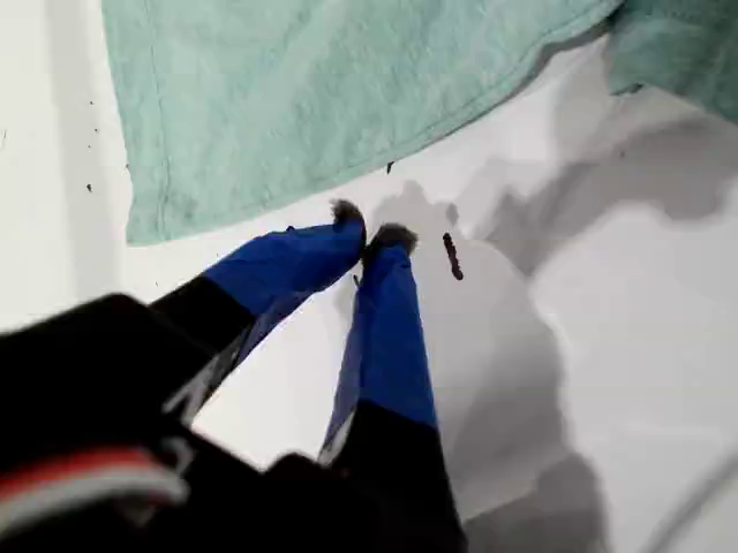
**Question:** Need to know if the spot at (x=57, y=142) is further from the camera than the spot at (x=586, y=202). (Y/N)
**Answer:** Y

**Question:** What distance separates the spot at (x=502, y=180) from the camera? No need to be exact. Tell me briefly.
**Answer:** About 191 mm.

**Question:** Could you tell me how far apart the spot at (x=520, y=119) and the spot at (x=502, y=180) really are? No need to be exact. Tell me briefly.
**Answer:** Roughly 20 mm.

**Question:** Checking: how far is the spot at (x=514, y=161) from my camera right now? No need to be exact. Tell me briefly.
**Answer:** About 189 mm.

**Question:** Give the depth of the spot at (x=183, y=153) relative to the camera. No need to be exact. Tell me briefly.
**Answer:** About 244 mm.

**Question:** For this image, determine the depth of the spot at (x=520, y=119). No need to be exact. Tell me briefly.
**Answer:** It's about 186 mm away.

